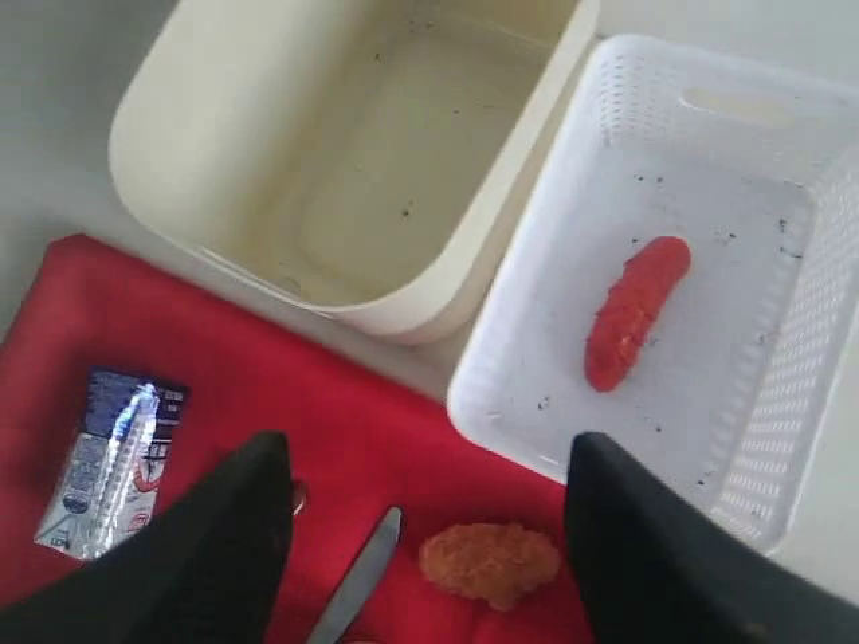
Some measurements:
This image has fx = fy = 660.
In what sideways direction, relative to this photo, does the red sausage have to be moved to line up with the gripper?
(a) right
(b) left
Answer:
(b) left
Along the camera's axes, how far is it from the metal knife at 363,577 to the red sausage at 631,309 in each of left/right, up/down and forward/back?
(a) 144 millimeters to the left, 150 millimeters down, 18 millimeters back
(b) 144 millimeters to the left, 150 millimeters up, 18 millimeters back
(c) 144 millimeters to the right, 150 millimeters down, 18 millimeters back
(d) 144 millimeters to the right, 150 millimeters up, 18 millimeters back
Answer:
(d) 144 millimeters to the right, 150 millimeters up, 18 millimeters back
